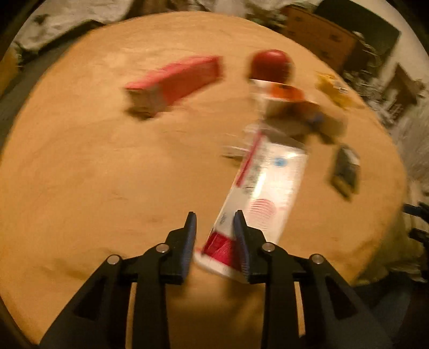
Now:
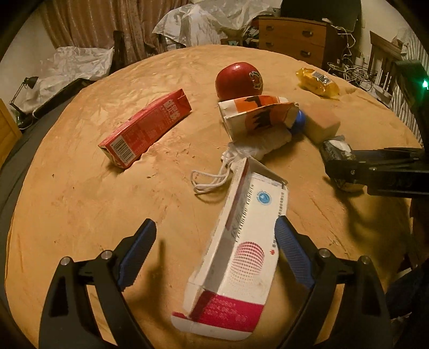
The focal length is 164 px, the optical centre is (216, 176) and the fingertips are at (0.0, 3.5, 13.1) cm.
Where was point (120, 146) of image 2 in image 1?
[155, 93]
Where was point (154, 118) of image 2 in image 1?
[189, 75]
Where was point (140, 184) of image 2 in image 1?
[169, 136]
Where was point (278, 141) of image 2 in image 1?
[297, 129]
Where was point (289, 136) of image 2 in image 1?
[307, 129]
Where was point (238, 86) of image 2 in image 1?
[271, 71]
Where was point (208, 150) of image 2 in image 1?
[236, 119]
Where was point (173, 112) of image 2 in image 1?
[204, 74]
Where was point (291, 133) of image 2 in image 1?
[310, 127]
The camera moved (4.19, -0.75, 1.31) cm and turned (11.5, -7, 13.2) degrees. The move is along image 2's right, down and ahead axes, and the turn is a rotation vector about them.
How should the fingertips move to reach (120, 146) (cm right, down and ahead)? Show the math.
Same point in image 1: (155, 93)
Lens distortion: large, but it has little effect on this depth
With the camera's turn undone = (155, 93) rotated by (-11.5, 7, -13.2) degrees = (168, 145)
Parallax in x = 168 - 120 = 48 px
Pixels from centre = 168 - 216 = -48 px
Depth = (focal length * move right - pixels from centre * move ahead) / parallax = (164 * 4.19 - (-48) * 1.31) / 48 = (687.16 - (-62.88)) / 48 = 750.04 / 48 = 15.6 cm
Right of the camera ~ -10.5 cm
Down from the camera ~ -3.4 cm
From the fingertips = (right, down, depth) - fingertips = (-10.5, -3.4, 15.6) - (0.0, 3.5, 13.1) = (-10.5, -6.9, 2.5) cm
Is that point where the fingertips would close? no
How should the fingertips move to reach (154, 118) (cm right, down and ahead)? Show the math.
Same point in image 1: (189, 75)
Lens distortion: large, but it has little effect on this depth
With the camera's turn undone = (189, 75) rotated by (-11.5, 7, -13.2) degrees = (194, 122)
Parallax in x = 194 - 154 = 40 px
Pixels from centre = 194 - 216 = -22 px
Depth = (focal length * move right - pixels from centre * move ahead) / parallax = (164 * 4.19 - (-22) * 1.31) / 40 = (687.16 - (-28.82)) / 40 = 715.98 / 40 = 17.9 cm
Right of the camera ~ -7.4 cm
Down from the camera ~ -7.0 cm
From the fingertips = (right, down, depth) - fingertips = (-7.4, -7.0, 17.9) - (0.0, 3.5, 13.1) = (-7.4, -10.5, 4.8) cm
Is that point where the fingertips would close? no
